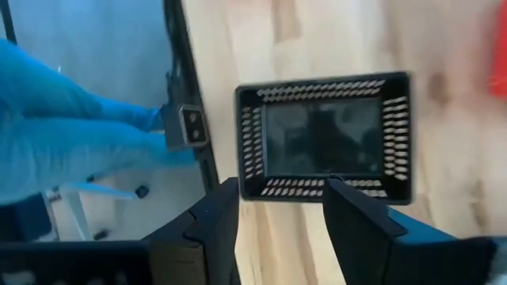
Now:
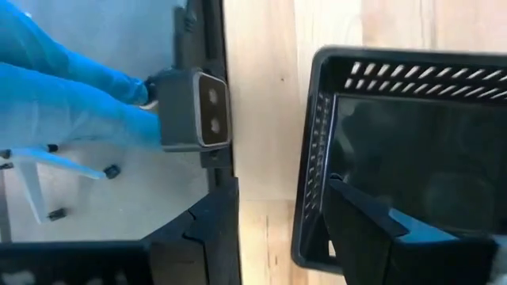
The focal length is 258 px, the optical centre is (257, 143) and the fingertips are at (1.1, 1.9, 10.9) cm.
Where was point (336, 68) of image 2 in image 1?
[250, 94]
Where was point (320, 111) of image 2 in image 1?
[247, 118]
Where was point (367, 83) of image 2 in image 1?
[276, 98]
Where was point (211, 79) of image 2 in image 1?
[190, 110]
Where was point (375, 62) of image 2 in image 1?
[272, 88]
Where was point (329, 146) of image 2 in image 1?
[265, 138]
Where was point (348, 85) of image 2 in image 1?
[267, 100]
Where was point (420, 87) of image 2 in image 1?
[309, 95]
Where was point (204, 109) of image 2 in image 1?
[188, 125]
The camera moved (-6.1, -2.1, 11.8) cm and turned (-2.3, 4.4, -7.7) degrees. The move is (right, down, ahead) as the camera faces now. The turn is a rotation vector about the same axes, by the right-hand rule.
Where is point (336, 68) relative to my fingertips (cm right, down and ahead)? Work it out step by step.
In image 1: (250, 94)
Lens distortion: small
With the camera's turn undone = (250, 94) rotated by (2.3, -4.4, 7.7) degrees = (237, 81)
Parallax in x = 237 - 336 = -99 px
Pixels from centre = 237 - 257 = -20 px
Depth = (focal length · move right - pixels from centre · move ahead) / parallax = (258 · (-6.1) - (-20) · 11.8) / (-99) = (-1573.8 - (-236)) / (-99) = -1337.8 / (-99) = 13.5 cm
Right of the camera = (x - centre x) · depth / focal length = (336 - 257) · 13.5 / 258 = 4.1 cm
Down from the camera = (y - centre y) · depth / focal length = (68 - 143) · 13.5 / 258 = -3.9 cm
From the fingertips = (right, down, depth) - fingertips = (4.1, -3.9, 13.5) - (1.1, 1.9, 10.9) = (3.0, -5.8, 2.6) cm
Would the fingertips close on that exact spot? no
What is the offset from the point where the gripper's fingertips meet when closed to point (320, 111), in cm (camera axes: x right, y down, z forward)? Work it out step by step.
In image 1: (247, 118)
Lens distortion: small
With the camera's turn undone = (247, 118) rotated by (2.3, -4.4, 7.7) degrees = (231, 105)
Parallax in x = 231 - 320 = -89 px
Pixels from centre = 231 - 257 = -26 px
Depth = (focal length · move right - pixels from centre · move ahead) / parallax = (258 · (-6.1) - (-26) · 11.8) / (-89) = (-1573.8 - (-306.8)) / (-89) = -1267 / (-89) = 14.2 cm
Right of the camera = (x - centre x) · depth / focal length = (320 - 257) · 14.2 / 258 = 3.5 cm
Down from the camera = (y - centre y) · depth / focal length = (111 - 143) · 14.2 / 258 = -1.8 cm
From the fingertips = (right, down, depth) - fingertips = (3.5, -1.8, 14.2) - (1.1, 1.9, 10.9) = (2.4, -3.7, 3.3) cm
Would the fingertips close on that exact spot? no
